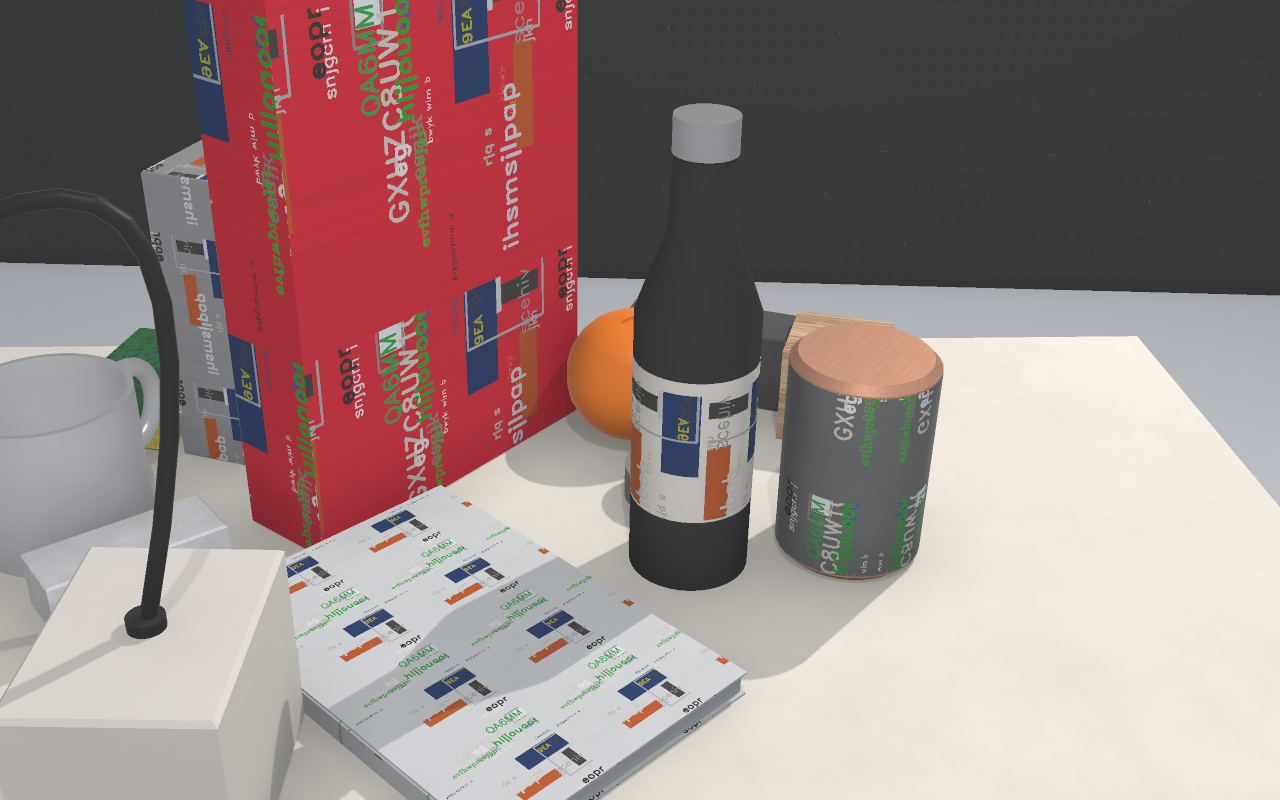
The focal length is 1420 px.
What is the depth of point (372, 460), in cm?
71.6
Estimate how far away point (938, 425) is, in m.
0.843
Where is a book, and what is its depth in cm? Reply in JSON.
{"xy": [488, 660], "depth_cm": 62.5}
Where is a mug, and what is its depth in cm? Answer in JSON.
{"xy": [76, 459], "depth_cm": 67.0}
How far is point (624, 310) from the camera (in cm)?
80.7
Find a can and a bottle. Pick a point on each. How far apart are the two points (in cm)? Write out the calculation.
Can: pixel (856, 449), depth ≈ 66.4 cm
Bottle: pixel (696, 370), depth ≈ 63.5 cm
Gap in the image plane ≈ 8.5 cm
Depth gap = 66.4 - 63.5 = 2.9 cm
Straight-line distance = √(gap in the image plane² + depth gap²) = √(8.5² + 2.9²) = 9.0 cm
